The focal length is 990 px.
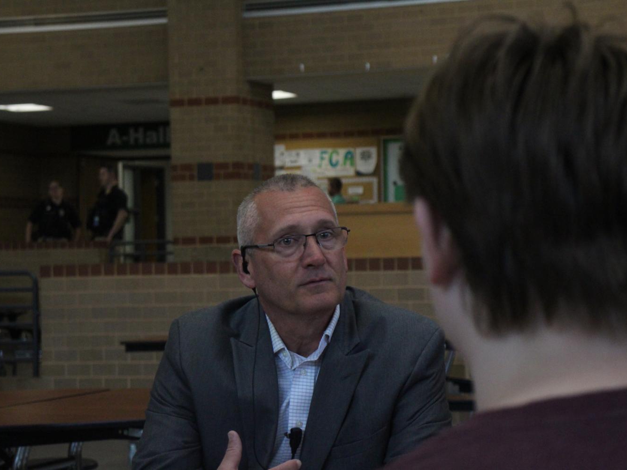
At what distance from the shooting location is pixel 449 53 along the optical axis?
858 mm

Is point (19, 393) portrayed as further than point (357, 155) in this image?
No

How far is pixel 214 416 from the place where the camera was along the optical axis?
7.81 feet

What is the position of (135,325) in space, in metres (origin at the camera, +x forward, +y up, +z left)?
(8.07, -0.74, 1.45)

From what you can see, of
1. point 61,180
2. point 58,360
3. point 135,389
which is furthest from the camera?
point 61,180

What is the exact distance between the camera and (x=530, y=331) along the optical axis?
31.6 inches

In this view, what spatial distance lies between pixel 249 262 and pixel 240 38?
9.30m

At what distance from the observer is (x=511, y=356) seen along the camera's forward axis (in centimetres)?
81

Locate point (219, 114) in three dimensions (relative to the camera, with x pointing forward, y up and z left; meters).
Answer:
(11.41, 1.38, 1.09)

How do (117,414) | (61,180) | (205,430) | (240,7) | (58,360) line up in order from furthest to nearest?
1. (61,180)
2. (240,7)
3. (58,360)
4. (117,414)
5. (205,430)

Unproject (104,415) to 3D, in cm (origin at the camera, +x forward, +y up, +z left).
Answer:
(323, -59, 68)

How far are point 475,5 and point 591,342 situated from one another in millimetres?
10657

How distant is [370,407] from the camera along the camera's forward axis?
7.62 feet

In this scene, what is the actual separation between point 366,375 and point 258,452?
311mm

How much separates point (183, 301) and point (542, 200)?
735 centimetres

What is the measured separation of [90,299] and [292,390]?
6.01m

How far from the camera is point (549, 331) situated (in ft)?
2.61

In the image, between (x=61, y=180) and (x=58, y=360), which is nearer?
(x=58, y=360)

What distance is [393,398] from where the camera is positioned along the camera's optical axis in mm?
2326

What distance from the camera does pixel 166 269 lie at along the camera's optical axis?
8012 mm

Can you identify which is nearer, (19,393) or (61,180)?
(19,393)

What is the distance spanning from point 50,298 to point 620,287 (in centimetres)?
776

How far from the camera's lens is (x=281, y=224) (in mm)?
2559
